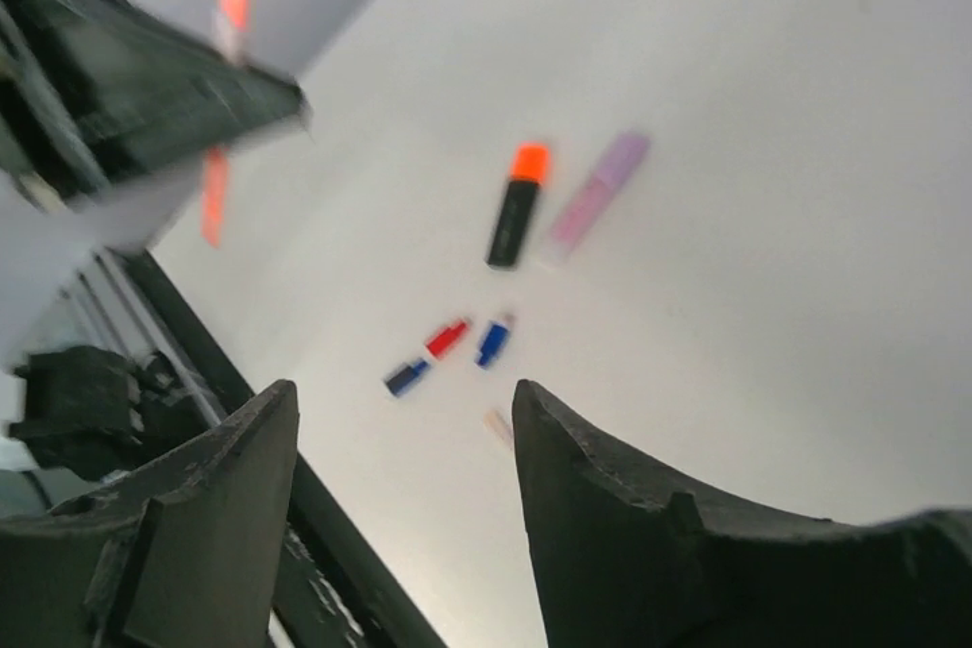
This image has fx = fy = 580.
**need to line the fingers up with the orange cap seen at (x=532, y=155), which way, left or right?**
Right, as far as I can tell.

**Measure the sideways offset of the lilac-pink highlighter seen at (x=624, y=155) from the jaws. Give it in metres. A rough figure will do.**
Just about 0.16 m to the right.

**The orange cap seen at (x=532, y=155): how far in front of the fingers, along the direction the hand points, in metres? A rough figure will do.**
The orange cap seen at (x=532, y=155): 0.31 m.

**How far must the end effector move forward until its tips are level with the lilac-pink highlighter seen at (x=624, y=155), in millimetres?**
Roughly 287 mm.

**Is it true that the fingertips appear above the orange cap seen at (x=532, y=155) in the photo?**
No.

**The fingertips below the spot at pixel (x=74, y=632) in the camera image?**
No.

